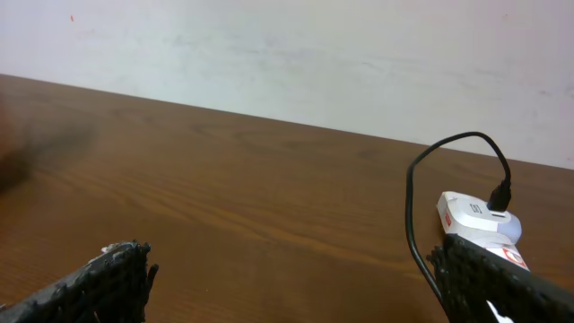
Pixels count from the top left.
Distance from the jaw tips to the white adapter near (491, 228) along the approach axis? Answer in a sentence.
Moving straight along its axis, the tool tip reaches the level of the white adapter near (491, 228) after 180 mm.
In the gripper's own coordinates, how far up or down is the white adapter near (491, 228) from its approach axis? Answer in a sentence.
The up/down offset of the white adapter near (491, 228) from the tool axis, in the gripper's own frame, is 123 mm down.
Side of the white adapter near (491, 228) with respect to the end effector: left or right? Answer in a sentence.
Relative to the end effector, the white adapter near (491, 228) falls on the right.
